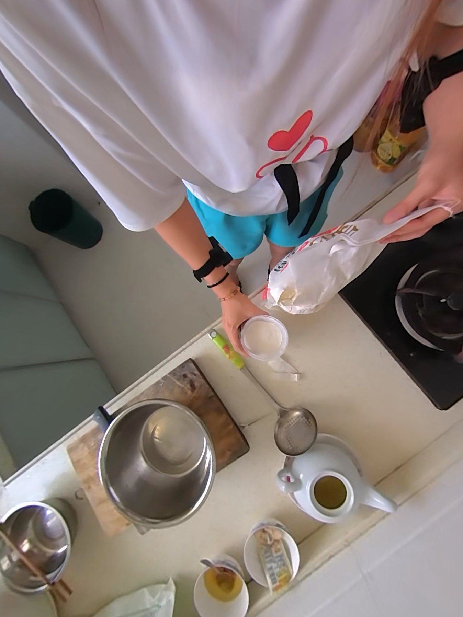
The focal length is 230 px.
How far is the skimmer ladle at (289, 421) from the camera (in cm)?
56.2
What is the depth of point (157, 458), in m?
0.451
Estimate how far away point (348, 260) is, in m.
0.315
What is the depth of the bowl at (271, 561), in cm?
51.5
